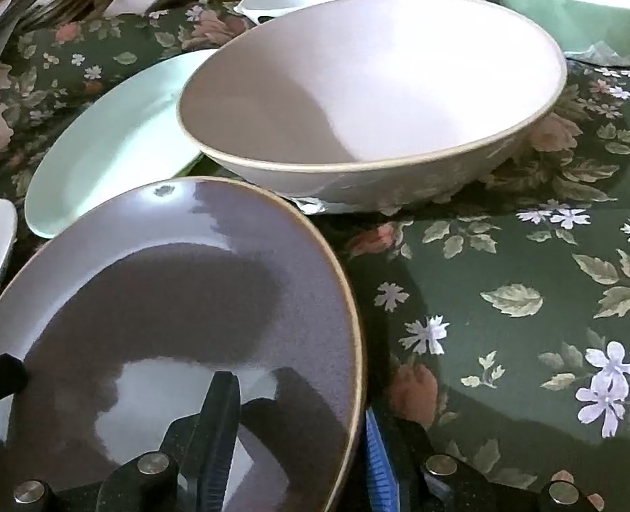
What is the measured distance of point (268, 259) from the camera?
13.8cm

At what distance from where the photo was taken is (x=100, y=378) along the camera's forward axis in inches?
5.54

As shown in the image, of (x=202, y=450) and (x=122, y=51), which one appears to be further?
(x=122, y=51)

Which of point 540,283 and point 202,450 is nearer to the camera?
point 202,450

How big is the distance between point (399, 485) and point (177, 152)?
0.217m

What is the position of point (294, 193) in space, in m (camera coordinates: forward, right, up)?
(0.128, -0.006, 0.020)

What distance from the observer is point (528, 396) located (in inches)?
3.93

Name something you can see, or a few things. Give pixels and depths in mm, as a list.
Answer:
- floral cloth (605, 310): 106 mm
- mint bowl (585, 8): 155 mm
- pink bowl (370, 88): 201 mm
- purple plate (168, 310): 149 mm
- mint plate (108, 142): 274 mm

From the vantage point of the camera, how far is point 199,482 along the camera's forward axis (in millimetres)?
67

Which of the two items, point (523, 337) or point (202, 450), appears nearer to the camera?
point (202, 450)

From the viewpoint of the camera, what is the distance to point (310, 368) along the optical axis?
0.364 ft

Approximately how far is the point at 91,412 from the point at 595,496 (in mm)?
168

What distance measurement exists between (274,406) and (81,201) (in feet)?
0.677

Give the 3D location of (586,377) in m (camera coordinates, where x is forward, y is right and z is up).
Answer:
(0.096, 0.078, -0.033)

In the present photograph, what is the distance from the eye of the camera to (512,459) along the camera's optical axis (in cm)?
9.1

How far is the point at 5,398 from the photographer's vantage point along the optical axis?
0.469 ft

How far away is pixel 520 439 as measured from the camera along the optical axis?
93 millimetres

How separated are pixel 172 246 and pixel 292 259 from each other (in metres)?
0.062
